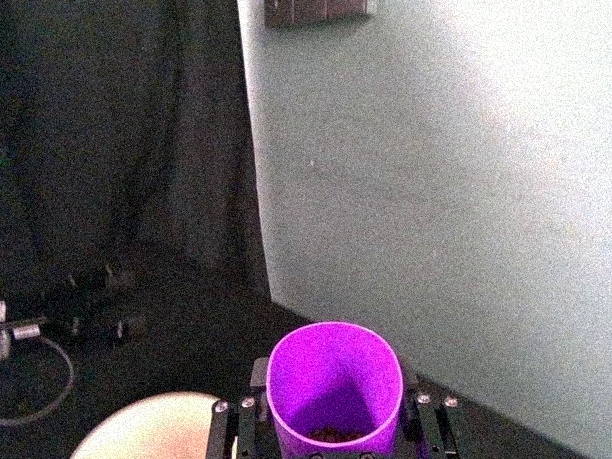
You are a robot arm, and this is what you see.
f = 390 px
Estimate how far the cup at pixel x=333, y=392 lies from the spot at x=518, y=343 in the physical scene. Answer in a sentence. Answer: A string stretched from the spot at x=518, y=343 to the cup at pixel x=333, y=392 would measure 65.0 centimeters.
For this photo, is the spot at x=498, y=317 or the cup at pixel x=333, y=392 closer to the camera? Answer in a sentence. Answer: Comparing the spot at x=498, y=317 with the cup at pixel x=333, y=392, the nearer to the camera is the cup at pixel x=333, y=392.
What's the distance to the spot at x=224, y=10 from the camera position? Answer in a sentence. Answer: The spot at x=224, y=10 sits 85.1 centimeters from the camera.
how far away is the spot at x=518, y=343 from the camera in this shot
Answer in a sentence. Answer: In this image, the depth of the spot at x=518, y=343 is roughly 68.9 centimeters.
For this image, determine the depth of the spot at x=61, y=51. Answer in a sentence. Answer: The distance from the camera to the spot at x=61, y=51 is 71.8 centimeters.
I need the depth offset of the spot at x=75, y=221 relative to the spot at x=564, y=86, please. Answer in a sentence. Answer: The spot at x=75, y=221 is more remote from the camera than the spot at x=564, y=86 by 26.7 centimeters.
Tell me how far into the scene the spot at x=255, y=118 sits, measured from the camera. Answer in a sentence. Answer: In camera coordinates, the spot at x=255, y=118 has a depth of 98.8 centimeters.
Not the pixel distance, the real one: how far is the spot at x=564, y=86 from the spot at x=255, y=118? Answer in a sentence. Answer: Measured point to point, the spot at x=564, y=86 and the spot at x=255, y=118 are 66.9 centimeters apart.
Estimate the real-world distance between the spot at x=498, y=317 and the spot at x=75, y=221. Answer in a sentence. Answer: The distance separating the spot at x=498, y=317 and the spot at x=75, y=221 is roughly 86.6 centimeters.
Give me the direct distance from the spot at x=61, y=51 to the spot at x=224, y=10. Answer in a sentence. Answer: The spot at x=224, y=10 lies at a distance from the spot at x=61, y=51 of about 34.3 centimeters.
